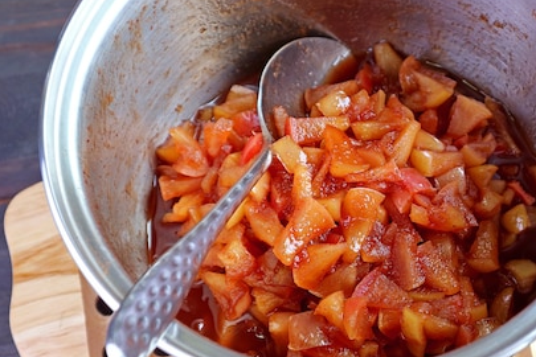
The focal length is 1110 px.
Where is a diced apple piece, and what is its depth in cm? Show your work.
Location: (302, 229)
Opposite edges: (278, 258), (322, 205)
Span in pixels = √((322 − 278)² + (258 − 205)²) = 69 px
Real span ≈ 2.5 cm
Distance from the camera = focal length × real span / span in pixels = 1110 × 2.5 / 69 = 40.2 cm
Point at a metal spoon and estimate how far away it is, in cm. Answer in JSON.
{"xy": [197, 241], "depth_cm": 36.7}
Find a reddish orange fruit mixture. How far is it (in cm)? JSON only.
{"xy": [360, 217], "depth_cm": 41.5}
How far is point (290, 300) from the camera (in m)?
0.417
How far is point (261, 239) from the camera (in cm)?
41.8
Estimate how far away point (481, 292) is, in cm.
42.7
